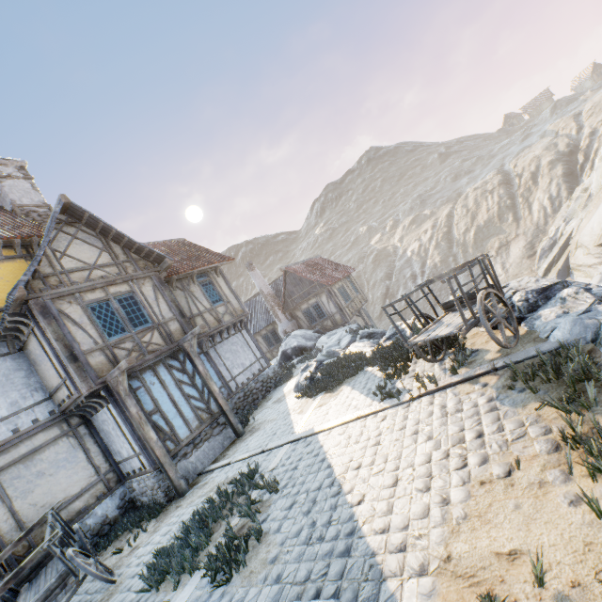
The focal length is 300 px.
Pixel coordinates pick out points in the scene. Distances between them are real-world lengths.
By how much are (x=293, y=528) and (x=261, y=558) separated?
0.58m

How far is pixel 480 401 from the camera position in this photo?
4.80 m

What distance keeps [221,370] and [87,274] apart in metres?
6.64

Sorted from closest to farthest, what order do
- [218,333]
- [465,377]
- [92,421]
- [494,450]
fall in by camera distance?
[494,450], [465,377], [92,421], [218,333]

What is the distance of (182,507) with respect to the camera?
791 centimetres

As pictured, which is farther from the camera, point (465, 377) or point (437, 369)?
point (437, 369)

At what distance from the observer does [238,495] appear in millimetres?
6555

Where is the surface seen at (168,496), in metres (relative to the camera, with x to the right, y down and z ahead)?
(-3.84, 5.67, 8.75)

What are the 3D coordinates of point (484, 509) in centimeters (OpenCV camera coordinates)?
(191, 216, 313)

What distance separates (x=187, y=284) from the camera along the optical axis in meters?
14.1

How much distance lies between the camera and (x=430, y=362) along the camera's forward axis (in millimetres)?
6840

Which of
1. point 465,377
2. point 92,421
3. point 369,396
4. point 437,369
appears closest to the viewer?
point 465,377

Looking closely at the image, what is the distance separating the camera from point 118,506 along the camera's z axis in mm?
9383

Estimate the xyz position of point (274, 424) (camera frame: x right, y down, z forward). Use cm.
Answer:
(-88, 406, 989)

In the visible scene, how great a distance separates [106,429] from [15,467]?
218 centimetres

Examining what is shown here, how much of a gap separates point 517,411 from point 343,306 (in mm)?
18458

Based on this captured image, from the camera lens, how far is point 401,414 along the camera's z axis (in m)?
5.84

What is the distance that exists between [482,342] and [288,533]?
17.6 feet

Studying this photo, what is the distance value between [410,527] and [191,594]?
11.9 ft

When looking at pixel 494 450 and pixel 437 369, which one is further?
pixel 437 369

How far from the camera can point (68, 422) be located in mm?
9586

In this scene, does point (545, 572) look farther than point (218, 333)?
No

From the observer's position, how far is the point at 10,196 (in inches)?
484
